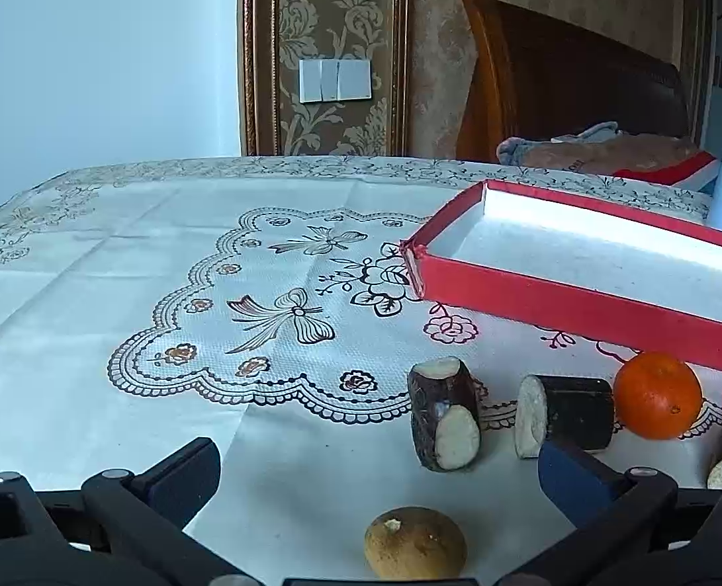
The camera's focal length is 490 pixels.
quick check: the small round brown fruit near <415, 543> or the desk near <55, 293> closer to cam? The small round brown fruit.
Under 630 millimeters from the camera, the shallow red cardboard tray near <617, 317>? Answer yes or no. Yes.
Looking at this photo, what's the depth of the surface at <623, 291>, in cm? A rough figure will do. 32 centimeters.
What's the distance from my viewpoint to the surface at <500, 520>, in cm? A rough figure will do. 16 centimeters.
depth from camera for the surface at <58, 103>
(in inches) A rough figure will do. 29 inches.
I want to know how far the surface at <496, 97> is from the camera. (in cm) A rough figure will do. 118 centimeters.
